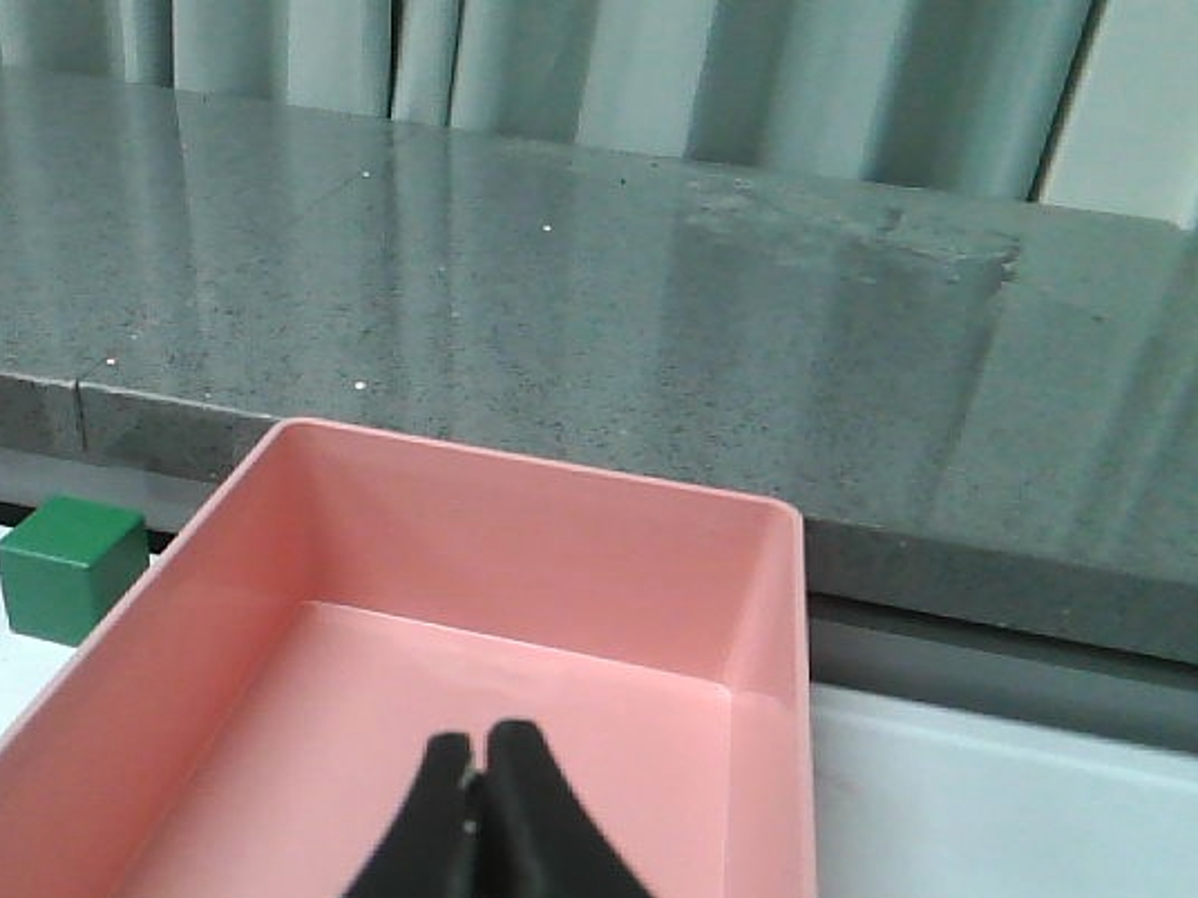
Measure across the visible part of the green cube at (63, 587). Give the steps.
True size ≈ 6.7 cm
Edge pixels: (52, 640), (83, 501)
Apparent size = √((83 - 52)² + (640 - 501)²) = 142 px
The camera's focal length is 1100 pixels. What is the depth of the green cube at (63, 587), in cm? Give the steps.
Depth = focal length · true size / apparent size = 1100 · 6.7 / 142 = 51.9 cm
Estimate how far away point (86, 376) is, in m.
0.545
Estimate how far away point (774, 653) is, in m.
0.441
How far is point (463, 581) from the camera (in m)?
0.530
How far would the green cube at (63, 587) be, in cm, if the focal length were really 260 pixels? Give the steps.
Depth = focal length · true size / apparent size = 260 · 6.7 / 142 = 12.3 cm
